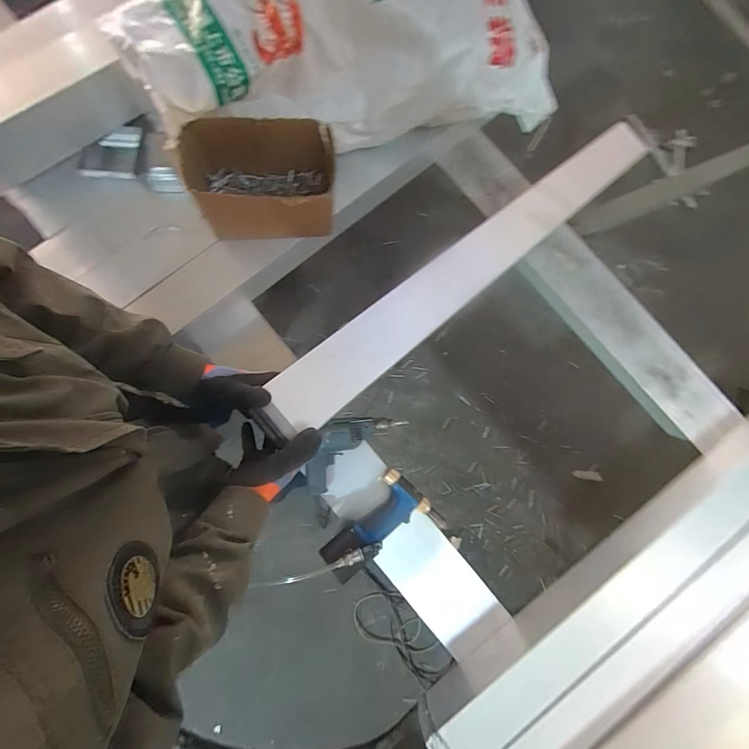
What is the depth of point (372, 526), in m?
0.720
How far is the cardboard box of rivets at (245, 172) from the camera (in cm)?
69.0
